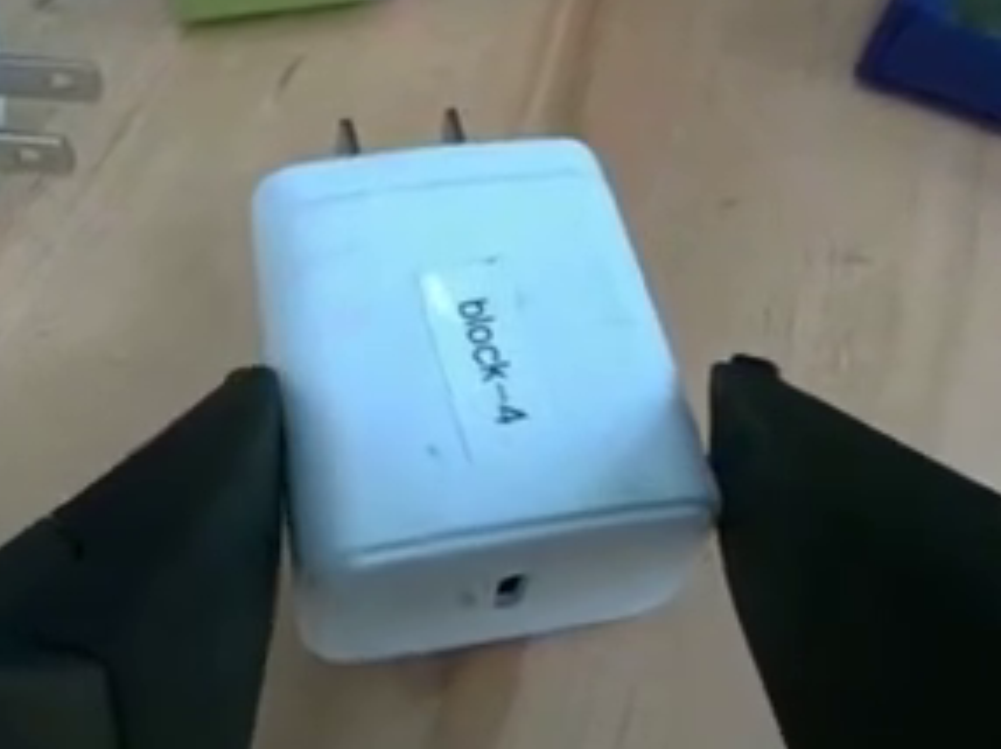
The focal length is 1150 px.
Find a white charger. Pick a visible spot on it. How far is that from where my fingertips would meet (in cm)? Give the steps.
Where the fingertips would meet: pixel (525, 433), depth ≈ 10.9 cm
White charger: pixel (474, 400), depth ≈ 10.3 cm
Ahead = object depth - fingertip depth = 10.3 - 10.9 = -0.6 cm
Right of the fingertips ≈ -0.5 cm
Down from the fingertips ≈ -0.4 cm
Straight-line distance = √(ahead² + right² + down²) = √((-0.6)² + (-0.5)² + (-0.4)²) = 0.9 cm
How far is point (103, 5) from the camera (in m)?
0.17
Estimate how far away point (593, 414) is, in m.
0.10
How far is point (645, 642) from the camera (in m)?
0.12
